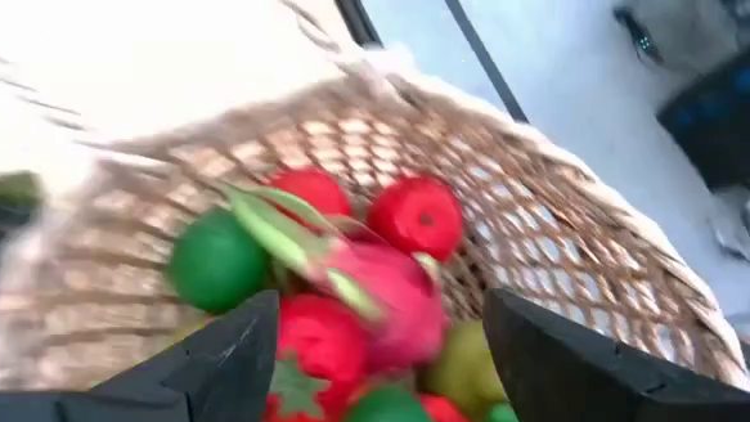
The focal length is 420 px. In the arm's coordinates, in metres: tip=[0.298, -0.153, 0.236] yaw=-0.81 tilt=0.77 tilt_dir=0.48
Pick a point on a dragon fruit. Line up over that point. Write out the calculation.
Dragon fruit: pixel (382, 281)
Where the gripper would land: (304, 348)
Gap right in the image ~ 0.052 m
Gap up in the image ~ 0.044 m
Image right, in the arm's axes = (cos(yaw), sin(yaw)) = (cos(-0.81), sin(-0.81)) = (0.689, -0.724)
Image up, in the arm's axes = (-sin(yaw), cos(yaw)) = (0.724, 0.689)
Move = gap right * image right + gap up * image up = 0.052 * (0.689, -0.724) + 0.044 * (0.724, 0.689) = (0.068, -0.007) m
Goal = tip + move = (0.298, -0.153) + (0.068, -0.007) = (0.366, -0.160) m
Length of the move = sqrt(0.068**2 + (-0.007)**2) = 0.068 m
Lined up before moving (within 0.02 m)? 0.068 >= 0.02, so no
